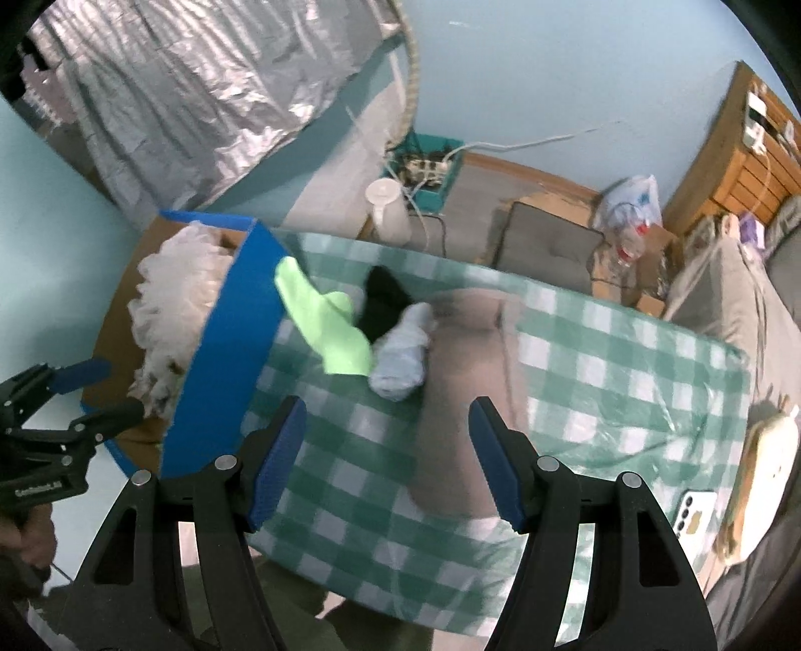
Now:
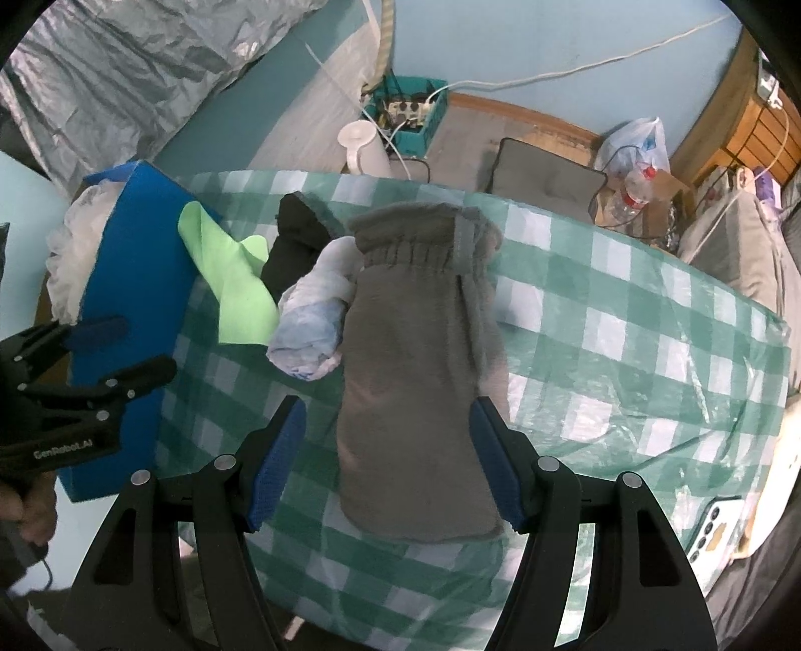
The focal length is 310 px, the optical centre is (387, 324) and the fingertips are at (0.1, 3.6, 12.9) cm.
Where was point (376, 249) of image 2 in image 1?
[451, 316]
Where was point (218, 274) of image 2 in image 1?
[313, 319]
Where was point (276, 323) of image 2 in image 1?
[373, 360]
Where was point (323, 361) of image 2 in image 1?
[413, 387]
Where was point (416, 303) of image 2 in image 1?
[476, 351]
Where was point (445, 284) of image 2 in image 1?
[493, 340]
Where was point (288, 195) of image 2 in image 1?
[376, 267]
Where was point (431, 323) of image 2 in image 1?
[484, 364]
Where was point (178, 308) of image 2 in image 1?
[266, 344]
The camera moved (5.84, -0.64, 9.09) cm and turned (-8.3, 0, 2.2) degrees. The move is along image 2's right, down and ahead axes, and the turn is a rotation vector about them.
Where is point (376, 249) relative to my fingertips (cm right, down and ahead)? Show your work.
In image 1: (451, 316)
Lens distortion: small
With the camera's turn undone = (451, 316) rotated by (8.3, 0, -2.2) degrees = (451, 268)
Shift in x = 451 - 376 = 75 px
Pixels from centre = 451 - 387 = 64 px
Depth = (focal length · move right - pixels from centre · move ahead) / shift = (310 · 5.84 - 64 · 9.09) / 75 = (1810.4 - 581.76) / 75 = 1228.64 / 75 = 16.4 cm
Right of the camera = (x - centre x) · depth / focal length = (376 - 387) · 16.4 / 310 = -0.6 cm
Down from the camera = (y - centre y) · depth / focal length = (249 - 324) · 16.4 / 310 = -4.0 cm
From the fingertips = (right, down, depth) - fingertips = (-0.6, -4.0, 16.4) - (0.1, 3.6, 12.9) = (-0.7, -7.6, 3.5) cm
Between the fingers? no
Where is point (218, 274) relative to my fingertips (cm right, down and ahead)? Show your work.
In image 1: (313, 319)
Lens distortion: too large to triangulate
Depth by eye ≈ 23.6 cm
Right of the camera ≈ -14.7 cm
Down from the camera ≈ -4.3 cm
From the fingertips = (right, down, depth) - fingertips = (-14.7, -4.3, 23.6) - (0.1, 3.6, 12.9) = (-14.8, -7.9, 10.7) cm
Between the fingers? no
